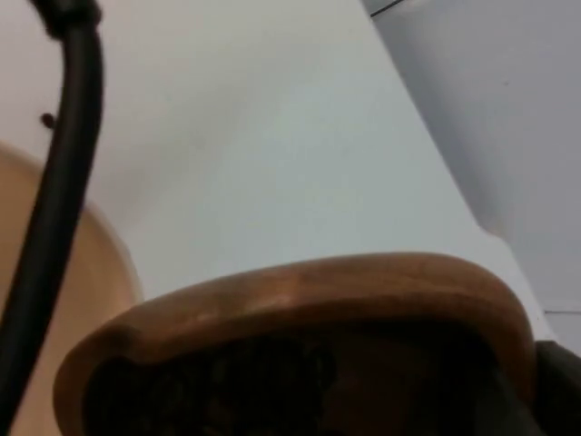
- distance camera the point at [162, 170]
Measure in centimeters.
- About 38.4 cm.
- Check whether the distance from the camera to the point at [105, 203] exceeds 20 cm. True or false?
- True.
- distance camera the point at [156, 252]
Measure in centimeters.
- About 37.7 cm.
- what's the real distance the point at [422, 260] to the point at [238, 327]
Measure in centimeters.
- About 3.8 cm.
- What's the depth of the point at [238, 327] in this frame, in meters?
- About 0.105 m.
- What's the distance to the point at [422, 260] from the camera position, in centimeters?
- About 10.7 cm.
